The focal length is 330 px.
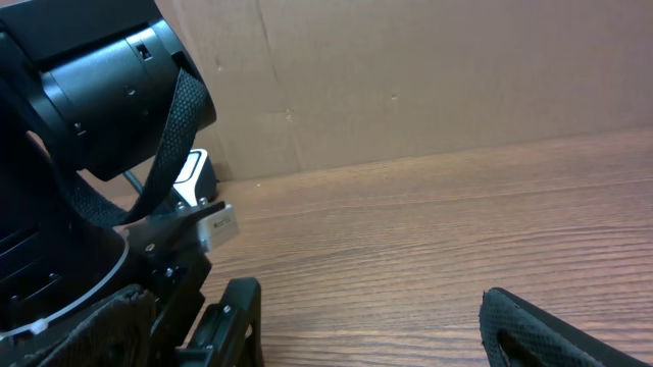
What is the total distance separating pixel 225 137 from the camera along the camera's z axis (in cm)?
64.9

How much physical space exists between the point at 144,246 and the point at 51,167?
2.20 inches

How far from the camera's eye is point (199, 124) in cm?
14.3

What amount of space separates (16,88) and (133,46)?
40 millimetres

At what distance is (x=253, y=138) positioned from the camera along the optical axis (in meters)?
0.642

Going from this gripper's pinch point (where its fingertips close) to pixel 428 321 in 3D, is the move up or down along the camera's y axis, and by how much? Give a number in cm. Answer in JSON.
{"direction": "down", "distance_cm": 8.9}

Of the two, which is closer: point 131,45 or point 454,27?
point 131,45

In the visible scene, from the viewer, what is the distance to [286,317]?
0.330 metres

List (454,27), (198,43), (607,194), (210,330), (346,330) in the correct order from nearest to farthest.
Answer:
(210,330) → (346,330) → (607,194) → (454,27) → (198,43)

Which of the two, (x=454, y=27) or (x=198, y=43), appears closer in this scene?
(x=454, y=27)

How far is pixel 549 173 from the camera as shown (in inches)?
18.25

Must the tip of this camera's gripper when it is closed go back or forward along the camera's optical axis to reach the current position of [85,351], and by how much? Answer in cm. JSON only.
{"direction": "back", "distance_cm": 2.5}

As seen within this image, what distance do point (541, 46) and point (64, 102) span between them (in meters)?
0.603

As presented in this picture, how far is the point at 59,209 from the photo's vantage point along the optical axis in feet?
0.443

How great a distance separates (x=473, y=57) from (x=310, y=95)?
0.274 metres

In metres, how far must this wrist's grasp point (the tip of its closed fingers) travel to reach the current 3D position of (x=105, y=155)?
0.104

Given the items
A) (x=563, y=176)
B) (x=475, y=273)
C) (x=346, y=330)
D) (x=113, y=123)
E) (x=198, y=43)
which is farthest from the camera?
(x=198, y=43)

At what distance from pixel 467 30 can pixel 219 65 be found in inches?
16.38

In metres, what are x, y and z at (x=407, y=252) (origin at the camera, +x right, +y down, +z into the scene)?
(0.096, 0.080, 0.379)

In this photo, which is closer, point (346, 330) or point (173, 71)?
point (173, 71)

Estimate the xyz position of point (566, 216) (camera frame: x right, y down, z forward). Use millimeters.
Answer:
(278, 40, 375)

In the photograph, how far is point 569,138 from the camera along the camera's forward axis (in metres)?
0.546

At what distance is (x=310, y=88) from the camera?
1.911 feet

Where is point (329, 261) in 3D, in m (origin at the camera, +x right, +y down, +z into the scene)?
(0.006, 0.094, 0.394)

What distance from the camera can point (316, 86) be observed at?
22.80 inches

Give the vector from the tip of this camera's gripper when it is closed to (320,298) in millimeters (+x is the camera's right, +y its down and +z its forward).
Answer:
(-3, 86, 248)

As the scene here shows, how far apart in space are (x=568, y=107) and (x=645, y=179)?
0.176 m
